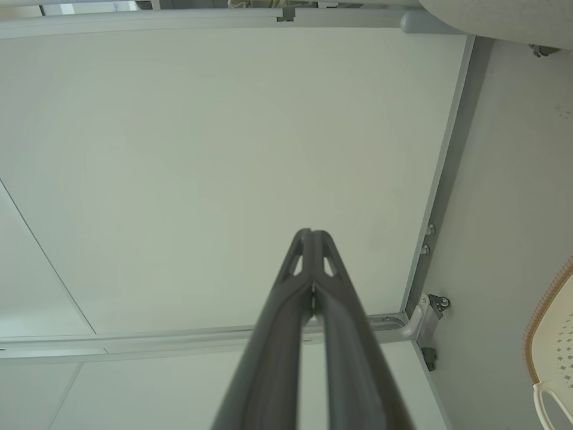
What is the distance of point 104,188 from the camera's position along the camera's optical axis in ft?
2.61

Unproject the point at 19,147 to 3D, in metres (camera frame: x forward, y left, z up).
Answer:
(0.727, 0.650, 0.164)

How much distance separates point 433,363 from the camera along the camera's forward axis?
1.00 meters

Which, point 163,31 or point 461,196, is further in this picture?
point 461,196

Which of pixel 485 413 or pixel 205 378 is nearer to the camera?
pixel 485 413

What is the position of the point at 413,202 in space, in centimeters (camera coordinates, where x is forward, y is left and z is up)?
(85.2, -37.9, 3.6)

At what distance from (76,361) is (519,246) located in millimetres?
1359

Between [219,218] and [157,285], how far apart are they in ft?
1.14

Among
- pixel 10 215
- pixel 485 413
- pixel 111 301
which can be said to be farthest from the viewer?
pixel 111 301

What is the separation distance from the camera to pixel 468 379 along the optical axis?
2.654ft

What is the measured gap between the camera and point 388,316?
1.10 metres

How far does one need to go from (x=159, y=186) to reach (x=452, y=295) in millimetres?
913

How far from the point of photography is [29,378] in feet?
3.16

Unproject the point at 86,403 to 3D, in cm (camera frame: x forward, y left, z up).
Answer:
(89.2, 60.3, -57.0)

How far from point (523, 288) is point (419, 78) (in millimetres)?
523

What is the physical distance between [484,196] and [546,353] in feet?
1.35

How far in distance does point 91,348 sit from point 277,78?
109.4 centimetres

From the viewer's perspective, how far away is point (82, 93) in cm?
67.2

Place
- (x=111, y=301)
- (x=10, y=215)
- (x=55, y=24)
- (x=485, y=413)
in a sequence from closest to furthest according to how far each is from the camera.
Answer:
(x=55, y=24) → (x=485, y=413) → (x=10, y=215) → (x=111, y=301)

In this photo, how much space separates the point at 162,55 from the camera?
639mm

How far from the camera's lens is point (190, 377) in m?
0.94

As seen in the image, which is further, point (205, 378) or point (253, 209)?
point (205, 378)

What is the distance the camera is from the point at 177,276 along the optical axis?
0.97 meters
